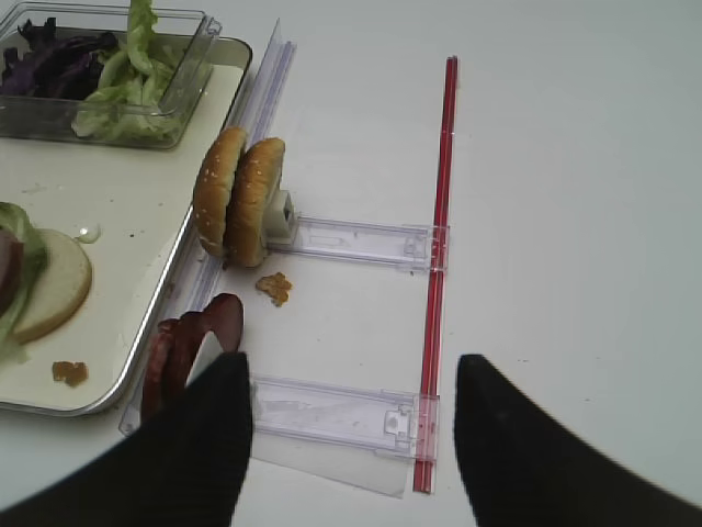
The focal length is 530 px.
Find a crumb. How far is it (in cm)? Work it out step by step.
Position in the image: (276, 286)
Edge pixels: (264, 276), (287, 296)
Span in the image = sqrt((287 - 264)**2 + (296 - 276)**2) = 30 px
Actual span ~ 2.3 cm
Depth = focal length * actual span / span in the image = 530 * 2.3 / 30 = 40.6 cm
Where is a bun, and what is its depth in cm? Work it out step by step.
Position in the image: (215, 178)
Edge pixels: (204, 247), (227, 128)
Span in the image = sqrt((227 - 204)**2 + (247 - 128)**2) = 121 px
Actual span ~ 7.6 cm
Depth = focal length * actual span / span in the image = 530 * 7.6 / 121 = 33.3 cm
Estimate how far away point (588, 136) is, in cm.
46.2
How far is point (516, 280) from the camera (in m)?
0.38
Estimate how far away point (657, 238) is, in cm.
40.0
